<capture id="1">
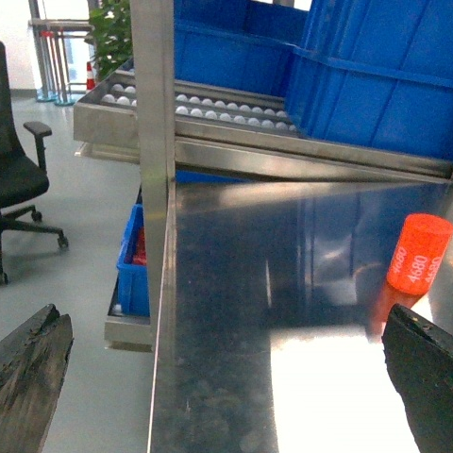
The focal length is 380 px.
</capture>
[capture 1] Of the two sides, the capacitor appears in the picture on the right.
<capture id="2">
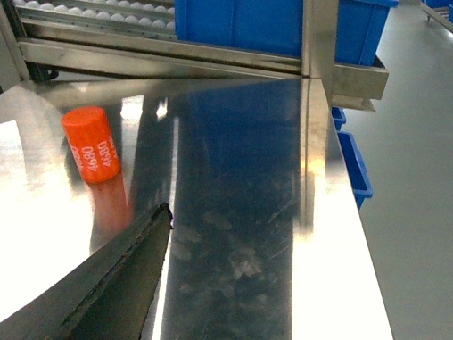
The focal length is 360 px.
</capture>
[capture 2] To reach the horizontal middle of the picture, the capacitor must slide right.
